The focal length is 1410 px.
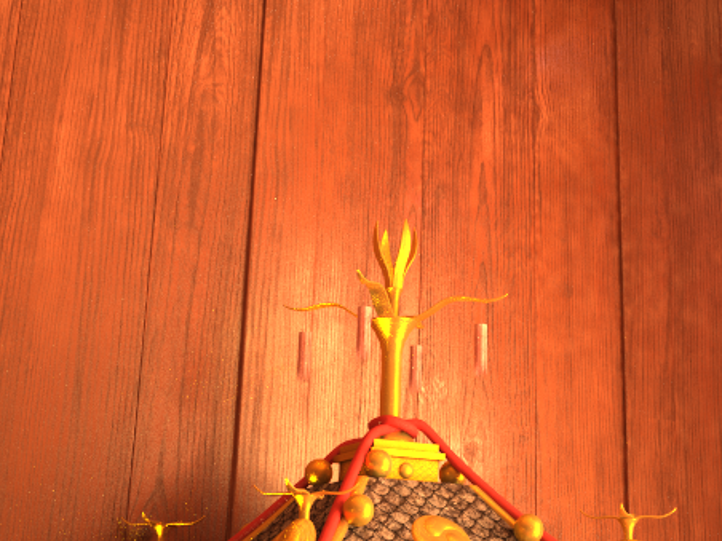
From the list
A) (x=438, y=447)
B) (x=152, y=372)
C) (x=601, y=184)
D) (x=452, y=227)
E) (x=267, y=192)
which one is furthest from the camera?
(x=601, y=184)

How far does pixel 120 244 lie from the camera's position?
2363 millimetres

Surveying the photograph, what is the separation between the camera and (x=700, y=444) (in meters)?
2.84

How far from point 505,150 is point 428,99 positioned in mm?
190

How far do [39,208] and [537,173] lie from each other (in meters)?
1.00

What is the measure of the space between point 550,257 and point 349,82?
0.53 m

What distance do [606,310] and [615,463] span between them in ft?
0.99

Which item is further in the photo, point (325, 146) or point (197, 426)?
point (325, 146)

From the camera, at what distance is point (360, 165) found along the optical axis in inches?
103

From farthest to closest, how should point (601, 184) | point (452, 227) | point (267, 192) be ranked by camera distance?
point (601, 184), point (452, 227), point (267, 192)

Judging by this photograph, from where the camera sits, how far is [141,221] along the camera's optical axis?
7.84ft

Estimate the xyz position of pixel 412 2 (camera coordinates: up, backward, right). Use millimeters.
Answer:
(527, -2749, 101)

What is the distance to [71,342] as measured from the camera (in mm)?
2291

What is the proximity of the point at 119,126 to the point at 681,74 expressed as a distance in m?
1.30

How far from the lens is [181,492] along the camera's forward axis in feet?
7.62

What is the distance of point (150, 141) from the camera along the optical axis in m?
2.43

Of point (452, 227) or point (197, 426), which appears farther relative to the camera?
point (452, 227)

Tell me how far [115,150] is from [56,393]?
416 millimetres

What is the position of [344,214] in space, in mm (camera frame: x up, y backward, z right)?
(102, -2572, -29)

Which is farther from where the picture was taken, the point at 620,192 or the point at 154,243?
the point at 620,192

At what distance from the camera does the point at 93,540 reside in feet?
7.35

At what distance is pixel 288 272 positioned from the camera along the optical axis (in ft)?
8.15

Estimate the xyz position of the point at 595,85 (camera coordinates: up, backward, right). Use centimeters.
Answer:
(39, -292, 49)
